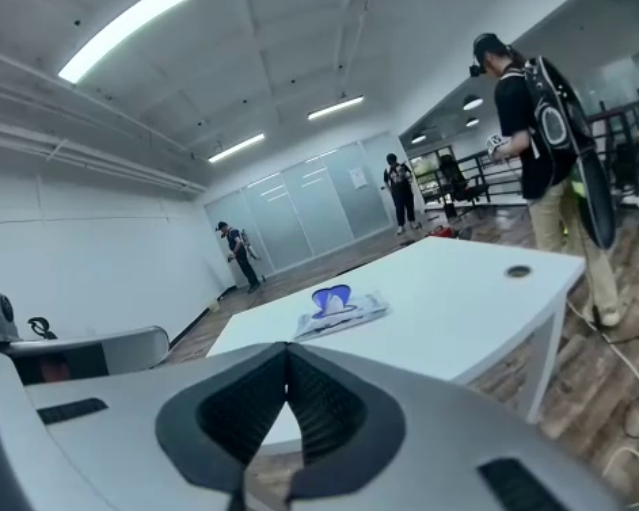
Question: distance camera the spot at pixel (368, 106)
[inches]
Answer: Maybe 176.6 in.

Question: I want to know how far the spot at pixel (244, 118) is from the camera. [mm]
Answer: 3490 mm from the camera.

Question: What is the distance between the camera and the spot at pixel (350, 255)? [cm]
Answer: Roughly 402.3 cm from the viewpoint.

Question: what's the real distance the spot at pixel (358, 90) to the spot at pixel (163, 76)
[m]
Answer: Close to 4.300 m.

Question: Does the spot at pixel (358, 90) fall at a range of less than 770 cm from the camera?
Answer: Yes.

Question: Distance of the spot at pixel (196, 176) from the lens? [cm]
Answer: That's 448.4 cm.

